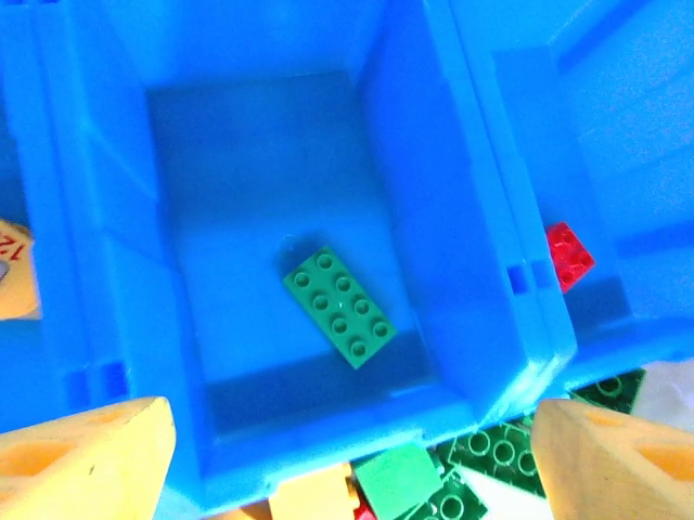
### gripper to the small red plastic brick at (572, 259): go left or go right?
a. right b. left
a

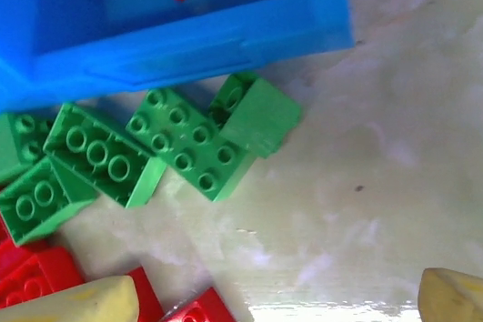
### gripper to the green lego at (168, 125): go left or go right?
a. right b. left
b

